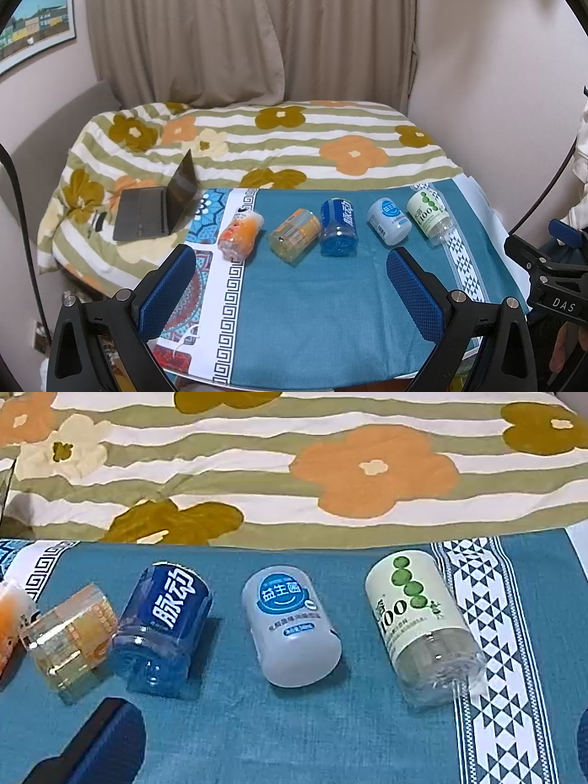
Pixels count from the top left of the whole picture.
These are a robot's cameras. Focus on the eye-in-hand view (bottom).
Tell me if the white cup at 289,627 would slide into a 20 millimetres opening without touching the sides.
No
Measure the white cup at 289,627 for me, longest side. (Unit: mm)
Approximately 94 millimetres.
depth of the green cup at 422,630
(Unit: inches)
I'd say 13.8 inches.
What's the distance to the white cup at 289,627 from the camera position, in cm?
Roughly 35.5 centimetres from the viewpoint.
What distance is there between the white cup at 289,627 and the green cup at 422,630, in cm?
Close to 9.2 centimetres.
